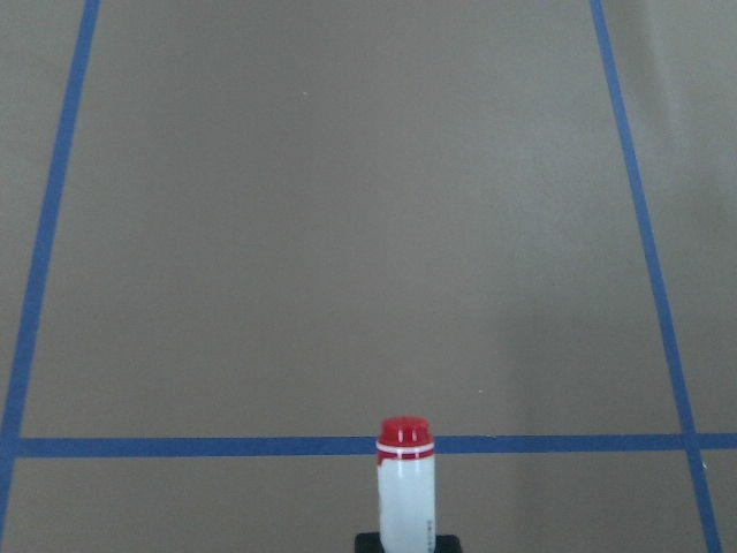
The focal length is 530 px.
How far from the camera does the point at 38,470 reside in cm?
28.4

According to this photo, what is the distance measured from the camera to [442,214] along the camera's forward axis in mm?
376

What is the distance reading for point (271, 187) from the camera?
0.362 m

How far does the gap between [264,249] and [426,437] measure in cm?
22.4

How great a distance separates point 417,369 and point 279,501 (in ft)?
0.366

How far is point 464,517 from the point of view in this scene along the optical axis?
1.019ft

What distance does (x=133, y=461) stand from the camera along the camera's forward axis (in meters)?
0.293

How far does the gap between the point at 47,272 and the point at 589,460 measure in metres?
0.350

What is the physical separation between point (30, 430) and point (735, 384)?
0.444m

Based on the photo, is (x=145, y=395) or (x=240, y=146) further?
(x=240, y=146)

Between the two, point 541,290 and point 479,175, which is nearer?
point 541,290

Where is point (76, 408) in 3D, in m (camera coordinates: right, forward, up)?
(-0.163, 0.297, -0.072)

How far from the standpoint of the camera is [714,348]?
37.5 centimetres

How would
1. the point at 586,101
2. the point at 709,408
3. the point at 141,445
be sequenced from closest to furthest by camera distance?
the point at 141,445, the point at 709,408, the point at 586,101

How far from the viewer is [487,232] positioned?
0.377m

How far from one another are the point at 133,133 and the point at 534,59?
12.42 inches

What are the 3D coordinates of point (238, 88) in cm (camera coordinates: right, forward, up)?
(-9.3, 38.3, 13.7)

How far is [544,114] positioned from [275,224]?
23.0 centimetres

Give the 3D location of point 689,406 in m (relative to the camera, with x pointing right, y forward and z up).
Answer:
(0.215, 0.357, -0.085)

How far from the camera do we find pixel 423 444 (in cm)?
14.7

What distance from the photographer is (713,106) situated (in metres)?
0.453

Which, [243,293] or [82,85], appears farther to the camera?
[82,85]

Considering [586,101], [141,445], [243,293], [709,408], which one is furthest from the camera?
[586,101]
